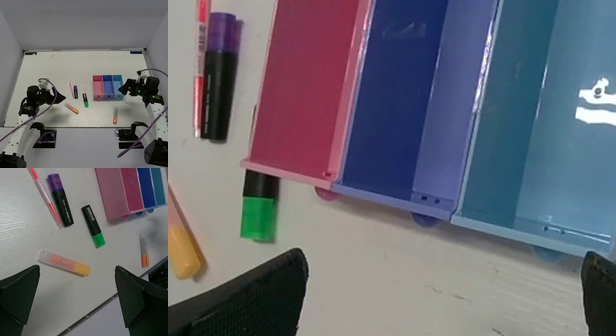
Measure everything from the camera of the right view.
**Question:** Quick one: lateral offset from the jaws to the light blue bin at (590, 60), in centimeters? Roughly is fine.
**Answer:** 8 cm to the right

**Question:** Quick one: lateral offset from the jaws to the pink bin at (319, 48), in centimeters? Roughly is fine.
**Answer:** 9 cm to the left

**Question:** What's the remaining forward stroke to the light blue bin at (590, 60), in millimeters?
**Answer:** Approx. 156 mm

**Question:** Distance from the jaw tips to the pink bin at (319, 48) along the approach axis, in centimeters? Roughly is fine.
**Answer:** Approx. 21 cm

